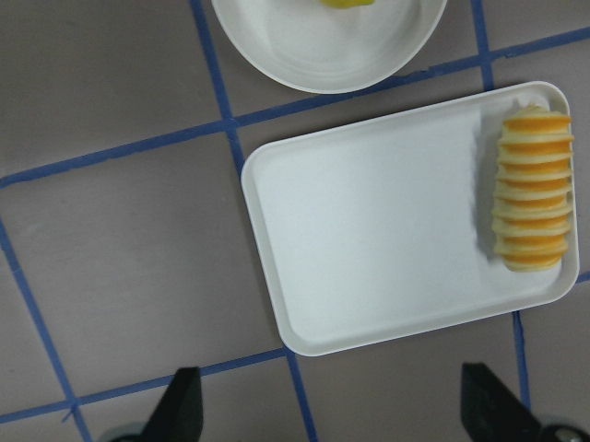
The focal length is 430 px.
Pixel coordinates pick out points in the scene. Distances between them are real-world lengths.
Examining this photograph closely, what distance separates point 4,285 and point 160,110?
0.776ft

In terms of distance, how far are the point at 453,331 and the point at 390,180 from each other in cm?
17.9

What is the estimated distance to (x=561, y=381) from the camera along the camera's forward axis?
1.558 feet

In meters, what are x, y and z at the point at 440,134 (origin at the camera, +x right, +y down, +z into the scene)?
(0.135, -0.081, 0.403)

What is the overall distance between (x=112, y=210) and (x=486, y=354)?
0.414 metres

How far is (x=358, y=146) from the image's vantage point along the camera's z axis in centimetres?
40.3

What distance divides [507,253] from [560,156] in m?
0.098

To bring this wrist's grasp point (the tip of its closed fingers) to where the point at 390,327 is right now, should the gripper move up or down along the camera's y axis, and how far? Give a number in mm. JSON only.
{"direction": "down", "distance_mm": 54}

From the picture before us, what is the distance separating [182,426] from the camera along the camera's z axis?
122 mm

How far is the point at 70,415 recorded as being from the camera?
0.461 metres

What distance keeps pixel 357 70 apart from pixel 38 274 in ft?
1.190

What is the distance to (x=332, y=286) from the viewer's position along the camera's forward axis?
0.436 meters

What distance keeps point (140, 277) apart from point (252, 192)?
0.142 metres

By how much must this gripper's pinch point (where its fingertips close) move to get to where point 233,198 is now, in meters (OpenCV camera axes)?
(-0.072, -0.079, 0.251)

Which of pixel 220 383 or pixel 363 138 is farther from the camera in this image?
pixel 220 383

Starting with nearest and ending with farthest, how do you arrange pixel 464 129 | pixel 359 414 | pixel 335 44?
1. pixel 335 44
2. pixel 464 129
3. pixel 359 414

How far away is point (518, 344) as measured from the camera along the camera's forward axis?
1.513 feet

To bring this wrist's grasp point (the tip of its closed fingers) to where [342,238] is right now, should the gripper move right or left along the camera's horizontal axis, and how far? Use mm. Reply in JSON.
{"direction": "right", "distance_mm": 33}

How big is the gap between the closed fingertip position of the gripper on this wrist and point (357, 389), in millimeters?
337

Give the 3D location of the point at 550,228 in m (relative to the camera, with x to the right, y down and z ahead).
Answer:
(0.228, 0.007, 0.384)

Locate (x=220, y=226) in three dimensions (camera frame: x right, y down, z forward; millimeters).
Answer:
(-74, 6, 418)

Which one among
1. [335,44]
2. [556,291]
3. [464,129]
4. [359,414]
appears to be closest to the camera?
[335,44]

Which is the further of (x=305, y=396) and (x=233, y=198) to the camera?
(x=305, y=396)

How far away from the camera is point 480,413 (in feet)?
0.425

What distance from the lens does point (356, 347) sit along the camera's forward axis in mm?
455

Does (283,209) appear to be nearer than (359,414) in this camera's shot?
Yes

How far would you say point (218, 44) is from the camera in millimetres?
378
